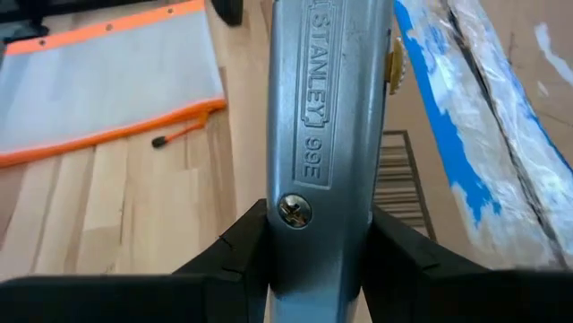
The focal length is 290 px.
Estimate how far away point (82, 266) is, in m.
0.311
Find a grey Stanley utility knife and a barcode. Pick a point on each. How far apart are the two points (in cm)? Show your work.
Grey Stanley utility knife: pixel (327, 117), depth ≈ 7.1 cm
Barcode: pixel (400, 183), depth ≈ 17.5 cm
Gap across the image ≈ 6.4 cm
Depth gap = 17.5 - 7.1 = 10.4 cm
Straight-line distance = sqrt(gap across the image^2 + depth gap^2) = sqrt(6.4^2 + 10.4^2) = 12.2 cm
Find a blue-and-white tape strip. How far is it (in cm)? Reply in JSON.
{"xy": [484, 117], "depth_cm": 19.0}
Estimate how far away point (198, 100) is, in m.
0.400
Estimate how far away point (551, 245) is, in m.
0.155
